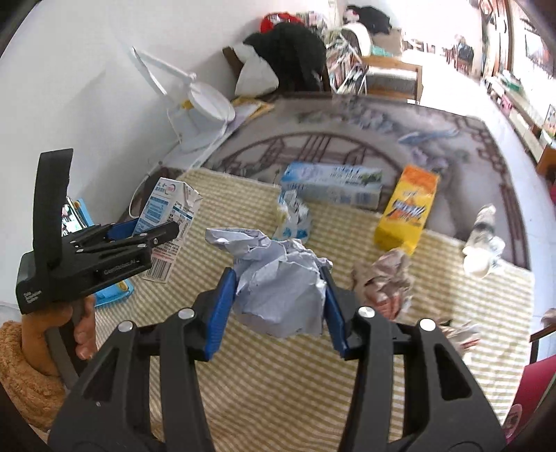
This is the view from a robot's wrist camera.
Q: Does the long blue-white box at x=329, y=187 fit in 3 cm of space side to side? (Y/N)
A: N
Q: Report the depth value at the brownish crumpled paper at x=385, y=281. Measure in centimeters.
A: 17.7 cm
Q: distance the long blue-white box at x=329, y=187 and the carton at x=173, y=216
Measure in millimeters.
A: 206 mm
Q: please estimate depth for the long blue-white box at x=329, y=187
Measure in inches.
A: 11.5 in
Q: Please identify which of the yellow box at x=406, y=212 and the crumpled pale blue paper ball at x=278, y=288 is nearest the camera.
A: the crumpled pale blue paper ball
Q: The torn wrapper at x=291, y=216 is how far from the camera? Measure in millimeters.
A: 279 mm
